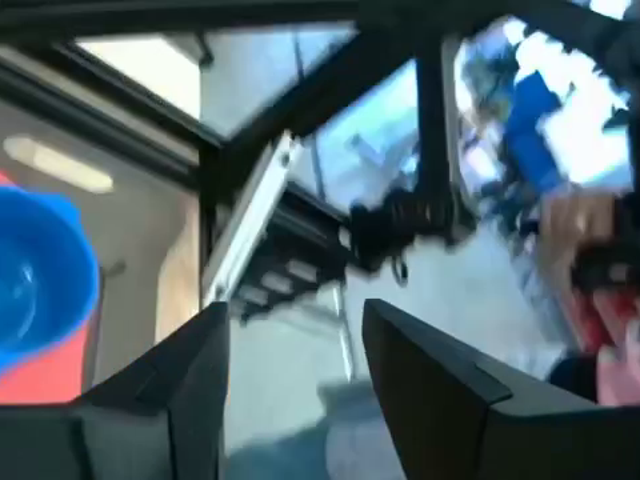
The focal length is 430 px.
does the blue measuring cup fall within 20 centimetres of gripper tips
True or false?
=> True.
